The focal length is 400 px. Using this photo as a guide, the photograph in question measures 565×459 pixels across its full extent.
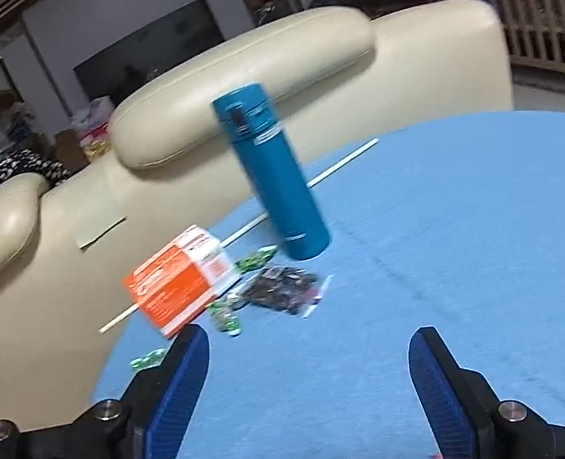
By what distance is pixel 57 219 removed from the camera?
61.8cm

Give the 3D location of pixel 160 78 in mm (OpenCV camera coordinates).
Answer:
(-207, -252, 617)

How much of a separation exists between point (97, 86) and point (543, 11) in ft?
12.78

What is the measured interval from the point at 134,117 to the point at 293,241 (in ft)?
1.13

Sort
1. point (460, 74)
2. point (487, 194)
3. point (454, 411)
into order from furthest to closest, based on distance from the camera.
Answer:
point (460, 74)
point (487, 194)
point (454, 411)

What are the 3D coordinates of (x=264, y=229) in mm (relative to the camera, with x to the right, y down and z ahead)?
(-25, 0, 562)

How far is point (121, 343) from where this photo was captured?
0.48 metres

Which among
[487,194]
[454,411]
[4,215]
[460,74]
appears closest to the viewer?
[454,411]

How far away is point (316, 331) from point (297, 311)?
38 millimetres

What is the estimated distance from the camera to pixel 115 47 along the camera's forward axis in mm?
3539

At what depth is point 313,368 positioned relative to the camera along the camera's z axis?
0.34m

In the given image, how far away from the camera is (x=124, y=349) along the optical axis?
1.532ft

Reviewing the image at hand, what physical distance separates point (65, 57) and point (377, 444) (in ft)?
14.51

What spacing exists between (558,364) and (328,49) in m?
0.57

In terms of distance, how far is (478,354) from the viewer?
27.9 cm

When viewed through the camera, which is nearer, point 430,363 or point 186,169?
point 430,363

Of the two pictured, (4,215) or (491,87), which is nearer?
(4,215)

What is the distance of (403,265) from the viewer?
0.40 metres

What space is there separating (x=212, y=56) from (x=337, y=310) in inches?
17.88

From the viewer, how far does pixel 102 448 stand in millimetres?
67

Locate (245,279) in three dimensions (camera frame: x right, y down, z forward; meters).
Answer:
(-0.044, 0.060, 0.477)

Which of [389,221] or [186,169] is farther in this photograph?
[186,169]

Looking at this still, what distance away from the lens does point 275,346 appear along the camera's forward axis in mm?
381
